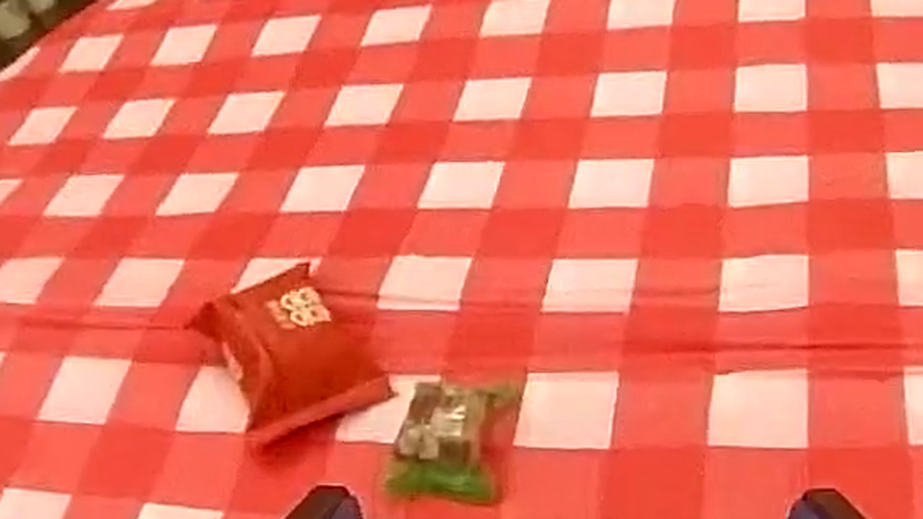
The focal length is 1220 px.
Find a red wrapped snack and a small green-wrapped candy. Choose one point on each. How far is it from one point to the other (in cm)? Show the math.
Red wrapped snack: pixel (289, 347), depth ≈ 35.4 cm
Small green-wrapped candy: pixel (451, 437), depth ≈ 32.7 cm
Offset in the image plane ≈ 5.6 cm
Depth offset = 35.4 − 32.7 = 2.7 cm
Straight-line distance = √(offset in the image plane² + depth offset²) = √(5.6² + 2.7²) = 6.2 cm
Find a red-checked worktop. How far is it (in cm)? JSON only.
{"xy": [740, 109], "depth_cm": 45.1}
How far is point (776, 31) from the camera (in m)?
0.483
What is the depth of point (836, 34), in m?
0.476
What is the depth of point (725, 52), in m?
0.479
